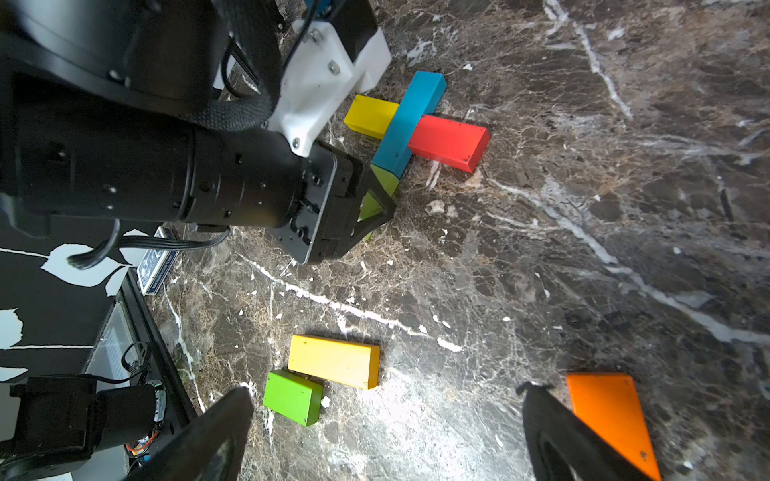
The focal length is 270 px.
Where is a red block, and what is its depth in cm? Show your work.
Position in the image: (453, 142)
Opposite edges: (415, 129), (483, 152)
Size in the image = √((483 - 415)² + (152 - 129)²) = 72 px
True size ≈ 6.2 cm
Depth = focal length × true size / size in the image = 270 × 6.2 / 72 = 23.2 cm
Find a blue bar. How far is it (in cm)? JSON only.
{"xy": [426, 89], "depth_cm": 24.0}
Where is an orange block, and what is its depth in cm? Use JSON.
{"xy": [605, 398], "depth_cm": 14.0}
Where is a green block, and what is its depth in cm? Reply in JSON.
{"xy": [292, 395], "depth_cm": 24.4}
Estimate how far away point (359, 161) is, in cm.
17.0
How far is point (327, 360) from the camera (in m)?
0.232
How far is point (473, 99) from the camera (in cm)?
23.0
